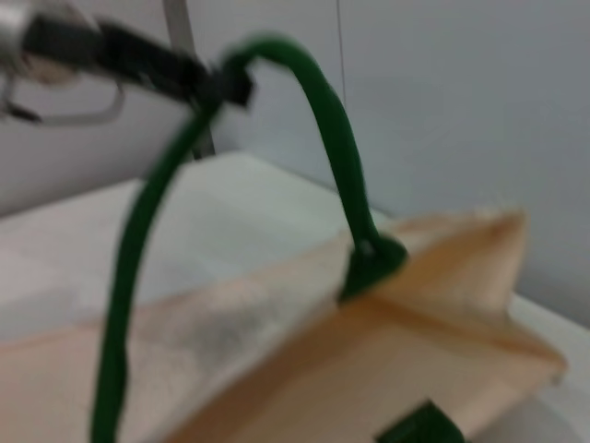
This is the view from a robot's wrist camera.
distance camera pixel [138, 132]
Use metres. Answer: about 0.828 m
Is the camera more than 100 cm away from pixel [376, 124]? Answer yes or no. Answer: no
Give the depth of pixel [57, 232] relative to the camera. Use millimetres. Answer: about 653 mm
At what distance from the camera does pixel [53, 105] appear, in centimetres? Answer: about 75.1 cm
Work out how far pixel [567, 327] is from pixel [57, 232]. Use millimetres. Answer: about 539 mm
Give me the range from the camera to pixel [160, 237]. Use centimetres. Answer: about 60.4 cm
